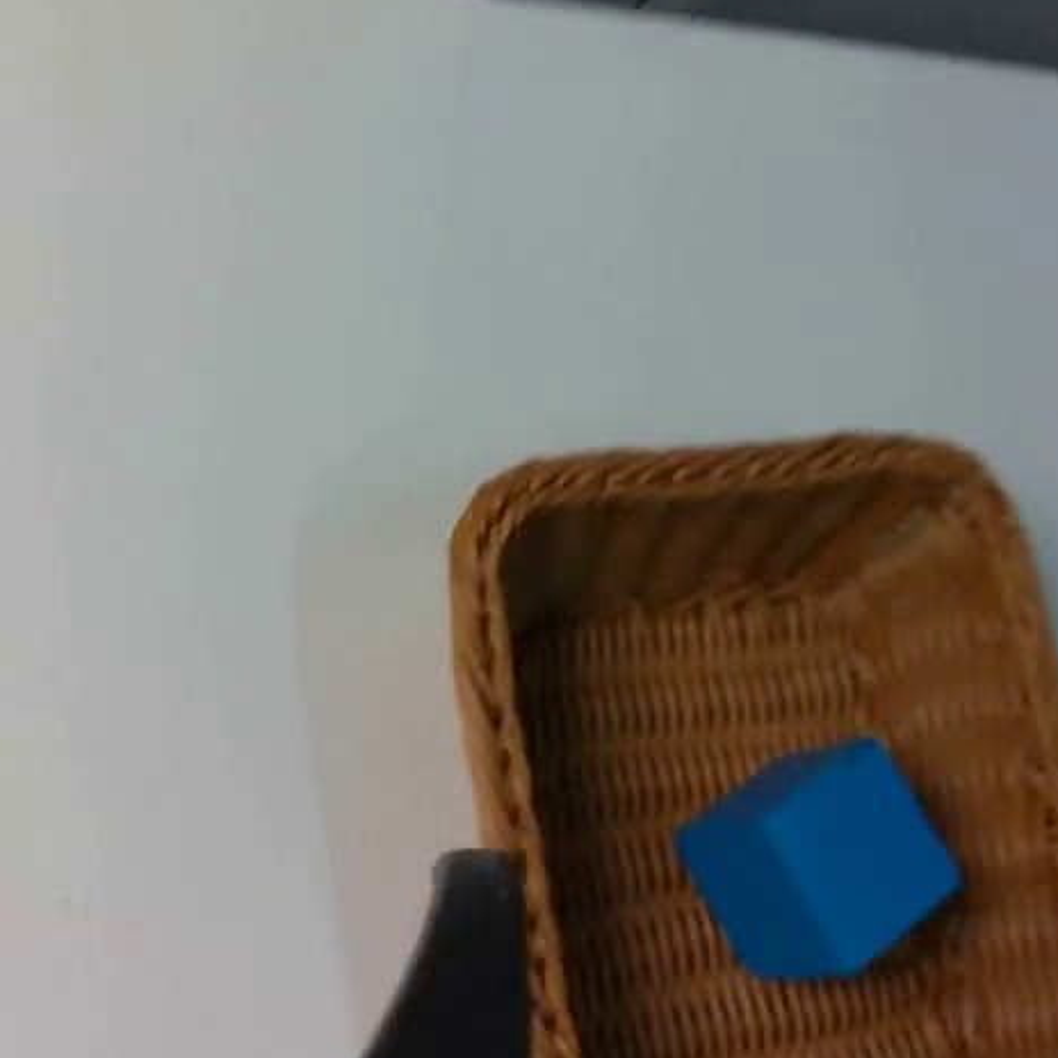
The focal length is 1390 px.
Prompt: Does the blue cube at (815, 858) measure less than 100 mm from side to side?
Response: yep

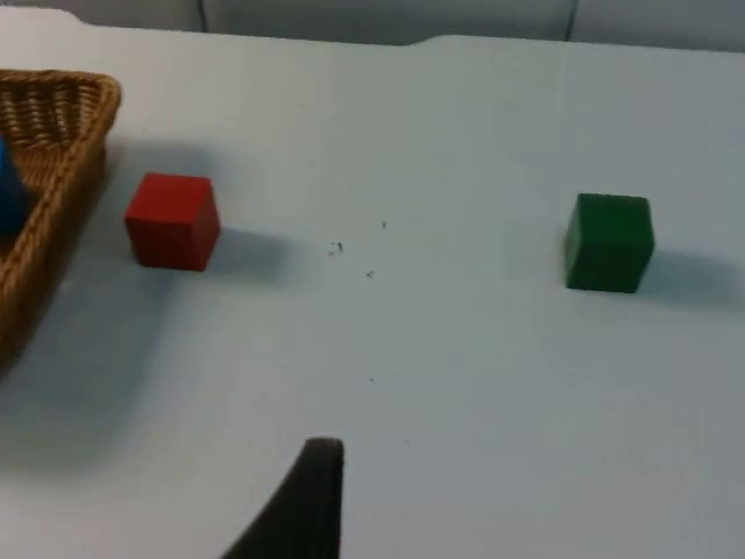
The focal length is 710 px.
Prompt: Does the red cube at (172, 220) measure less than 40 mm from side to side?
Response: nope

